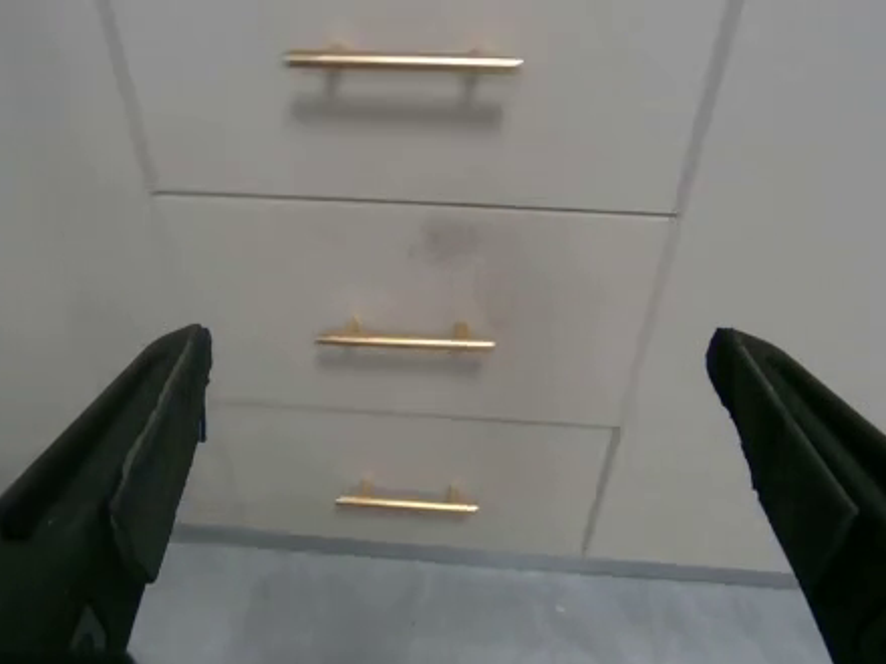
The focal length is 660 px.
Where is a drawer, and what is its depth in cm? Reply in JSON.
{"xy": [560, 133], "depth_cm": 47.1}
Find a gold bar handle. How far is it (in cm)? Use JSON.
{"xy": [341, 339], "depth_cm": 59.2}
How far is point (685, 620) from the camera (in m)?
0.781
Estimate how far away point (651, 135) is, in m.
0.469
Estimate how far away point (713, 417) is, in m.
0.653
